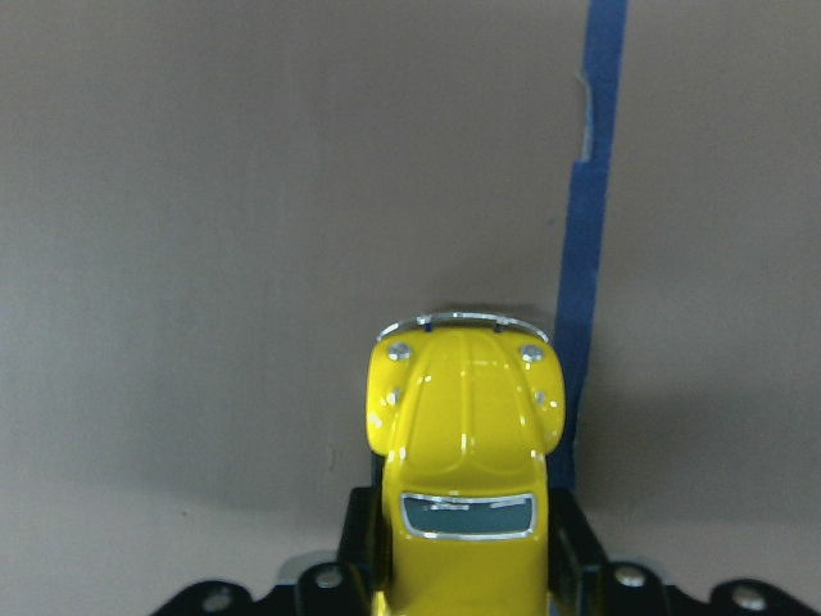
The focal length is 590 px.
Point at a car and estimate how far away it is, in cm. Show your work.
Pixel: (466, 385)
Endpoints: (381, 463), (545, 463)
Size in pixels = 545 - 381 = 164 px
True size ≈ 3.7 cm
Depth = focal length · true size / size in pixels = 590 · 3.7 / 164 = 13.3 cm
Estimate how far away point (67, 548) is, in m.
0.166
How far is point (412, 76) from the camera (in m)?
0.153
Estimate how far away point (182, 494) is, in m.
0.165
